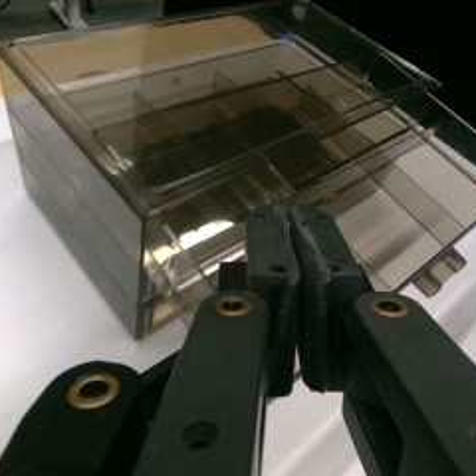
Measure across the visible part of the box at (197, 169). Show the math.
Real span ≈ 28.5 cm
Edges: (30, 195), (469, 128)
Span in pixels = √((469 - 30)² + (195 - 128)²) = 444 px
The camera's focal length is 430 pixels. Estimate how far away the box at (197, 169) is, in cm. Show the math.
Depth = focal length · real span / span in pixels = 430 · 28.5 / 444 = 27.6 cm
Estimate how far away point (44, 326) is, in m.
0.230
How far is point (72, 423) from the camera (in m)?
0.054
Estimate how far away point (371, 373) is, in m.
0.068
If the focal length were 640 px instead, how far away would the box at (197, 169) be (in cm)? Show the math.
Depth = focal length · real span / span in pixels = 640 · 28.5 / 444 = 41.1 cm
